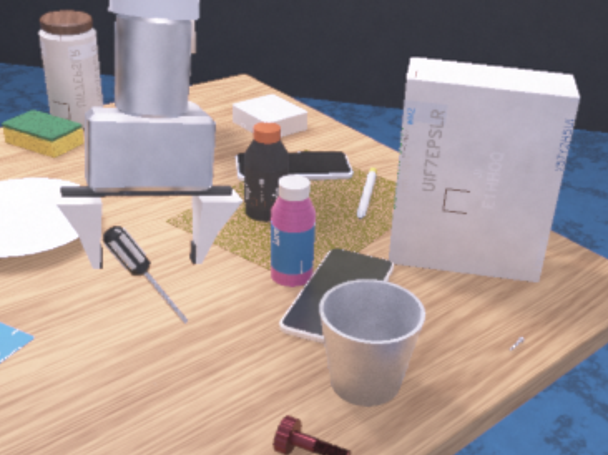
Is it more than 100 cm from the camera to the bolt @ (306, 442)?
No.
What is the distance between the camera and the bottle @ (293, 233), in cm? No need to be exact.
78 cm.
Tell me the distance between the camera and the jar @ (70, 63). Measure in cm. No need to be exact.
106 cm.
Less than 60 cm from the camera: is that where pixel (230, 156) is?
No.
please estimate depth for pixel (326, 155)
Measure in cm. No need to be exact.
106 cm.
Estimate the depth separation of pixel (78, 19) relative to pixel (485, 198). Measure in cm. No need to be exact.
27 cm.
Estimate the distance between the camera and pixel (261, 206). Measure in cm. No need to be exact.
91 cm.
